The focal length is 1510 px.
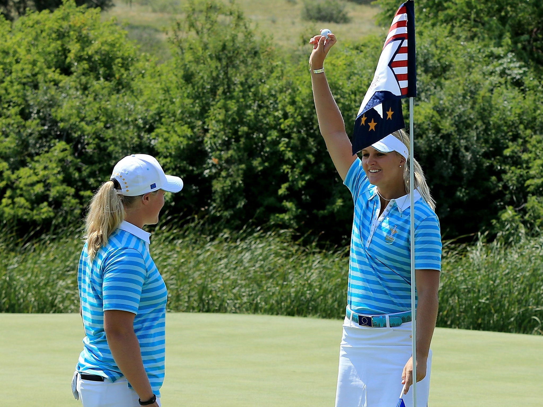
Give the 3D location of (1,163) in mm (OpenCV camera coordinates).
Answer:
(-6514, -977, 36406)

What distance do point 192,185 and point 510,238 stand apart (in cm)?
939

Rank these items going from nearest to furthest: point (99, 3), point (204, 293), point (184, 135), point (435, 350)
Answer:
point (435, 350) < point (204, 293) < point (184, 135) < point (99, 3)

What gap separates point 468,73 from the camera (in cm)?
3978

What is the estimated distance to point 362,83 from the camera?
126ft

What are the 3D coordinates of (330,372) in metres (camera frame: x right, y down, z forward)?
(0.51, 1.45, 12.88)

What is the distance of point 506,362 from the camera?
1392 cm

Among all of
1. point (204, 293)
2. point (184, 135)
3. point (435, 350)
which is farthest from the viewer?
point (184, 135)

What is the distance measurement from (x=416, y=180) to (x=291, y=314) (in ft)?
51.4

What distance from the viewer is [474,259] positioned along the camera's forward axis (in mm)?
24312

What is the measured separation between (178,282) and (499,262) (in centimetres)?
501

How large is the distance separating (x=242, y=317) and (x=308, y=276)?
14.5ft

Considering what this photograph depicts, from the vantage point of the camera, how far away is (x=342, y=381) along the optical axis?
638 centimetres

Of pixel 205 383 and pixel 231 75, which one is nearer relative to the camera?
pixel 205 383

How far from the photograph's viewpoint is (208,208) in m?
38.0

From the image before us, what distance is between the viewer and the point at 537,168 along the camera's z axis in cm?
3709

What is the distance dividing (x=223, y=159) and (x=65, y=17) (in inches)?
413

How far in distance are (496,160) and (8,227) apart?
12.9 m

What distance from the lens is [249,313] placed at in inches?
874

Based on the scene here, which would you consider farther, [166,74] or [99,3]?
[99,3]

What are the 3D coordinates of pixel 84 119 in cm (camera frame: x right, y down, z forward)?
(-489, -220, 3931)

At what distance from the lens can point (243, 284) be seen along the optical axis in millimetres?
23828

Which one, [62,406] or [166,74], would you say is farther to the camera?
[166,74]
